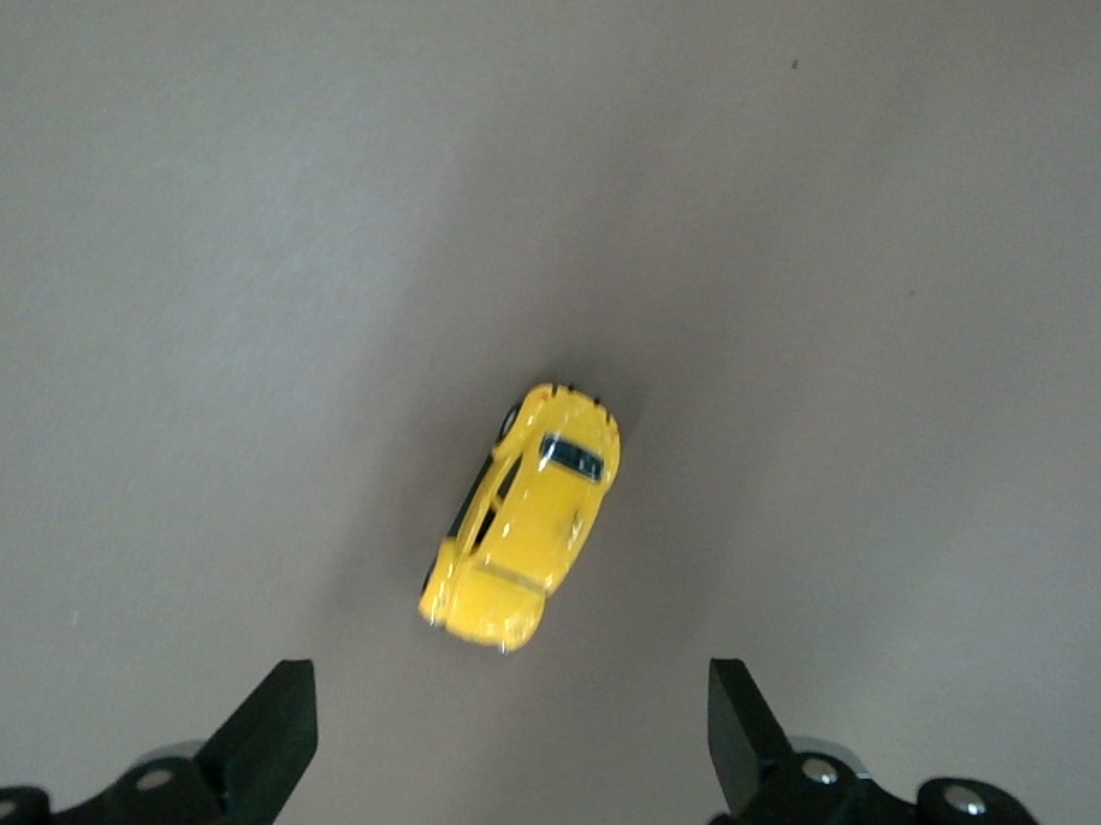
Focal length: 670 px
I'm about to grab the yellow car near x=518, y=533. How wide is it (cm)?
4.7 cm
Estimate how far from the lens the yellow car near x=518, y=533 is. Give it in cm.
23.8 cm
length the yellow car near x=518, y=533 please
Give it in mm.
102 mm
